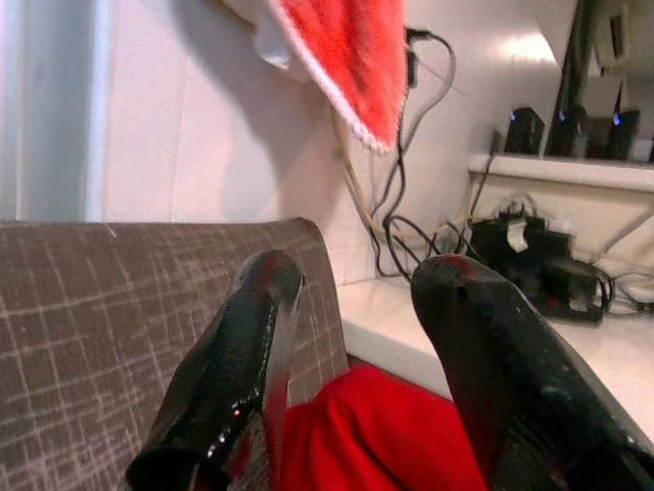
the red cloth at (347, 51) z distance from camera ... 31.5 centimeters.
the surface at (284, 16) z distance from camera ... 29.3 centimeters.
the red garment at (377, 431) z distance from camera ... 20.3 centimeters.
the surface at (398, 234) z distance from camera ... 65.3 centimeters.
the surface at (71, 69) z distance from camera ... 33.1 centimeters.
the surface at (539, 24) z distance from camera ... 88.8 centimeters.
